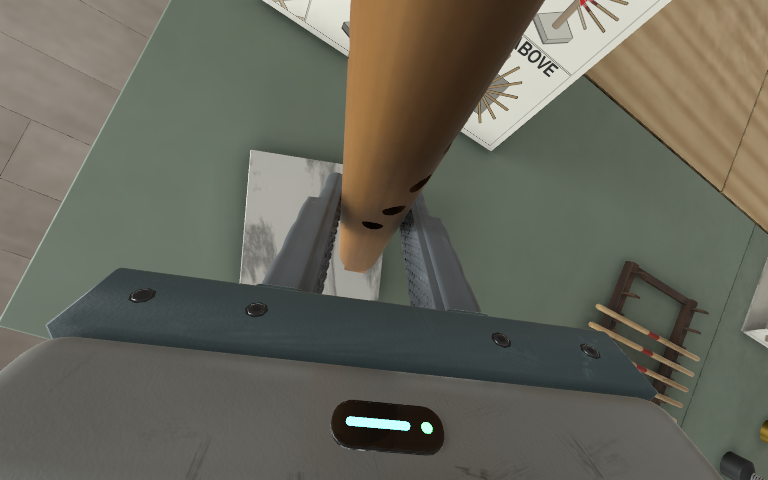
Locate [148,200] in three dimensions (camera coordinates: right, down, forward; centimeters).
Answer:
(-26.9, -4.5, 35.7)

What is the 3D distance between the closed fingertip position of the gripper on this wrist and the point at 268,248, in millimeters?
210

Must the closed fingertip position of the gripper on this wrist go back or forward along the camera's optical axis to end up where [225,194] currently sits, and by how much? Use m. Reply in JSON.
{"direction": "forward", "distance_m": 0.174}

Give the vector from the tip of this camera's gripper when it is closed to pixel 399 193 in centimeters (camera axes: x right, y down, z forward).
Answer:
(1.3, 1.1, -8.6)

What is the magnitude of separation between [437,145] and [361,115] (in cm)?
2.3

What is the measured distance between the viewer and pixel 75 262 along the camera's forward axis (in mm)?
341

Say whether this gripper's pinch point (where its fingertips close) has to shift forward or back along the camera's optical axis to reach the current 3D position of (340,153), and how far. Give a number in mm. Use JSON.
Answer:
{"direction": "forward", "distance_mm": 213}

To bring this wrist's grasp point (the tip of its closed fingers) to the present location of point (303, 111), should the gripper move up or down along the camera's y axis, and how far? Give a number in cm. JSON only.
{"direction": "up", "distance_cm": 13.7}

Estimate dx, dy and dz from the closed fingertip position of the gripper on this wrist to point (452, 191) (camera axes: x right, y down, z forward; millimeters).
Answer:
(111, -45, 268)

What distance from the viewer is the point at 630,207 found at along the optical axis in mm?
591

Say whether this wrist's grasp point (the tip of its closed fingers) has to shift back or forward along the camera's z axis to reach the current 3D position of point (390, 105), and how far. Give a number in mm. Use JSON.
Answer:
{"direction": "back", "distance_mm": 132}

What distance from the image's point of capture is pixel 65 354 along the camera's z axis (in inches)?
2.07

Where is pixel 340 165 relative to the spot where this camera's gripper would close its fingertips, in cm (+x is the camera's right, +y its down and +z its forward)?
(-4.7, -6.4, 18.1)

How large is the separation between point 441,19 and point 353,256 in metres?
0.194

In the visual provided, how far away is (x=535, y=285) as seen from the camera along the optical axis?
21.07 inches

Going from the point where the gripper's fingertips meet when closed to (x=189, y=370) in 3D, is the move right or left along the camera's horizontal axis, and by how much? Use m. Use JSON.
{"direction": "left", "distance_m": 0.027}

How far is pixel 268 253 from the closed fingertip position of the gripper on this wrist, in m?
0.212

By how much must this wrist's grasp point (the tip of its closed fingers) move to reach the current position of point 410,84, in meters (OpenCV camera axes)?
(0.013, -0.005, -0.140)

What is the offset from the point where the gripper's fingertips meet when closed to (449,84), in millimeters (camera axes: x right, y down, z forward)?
(21, -4, -141)
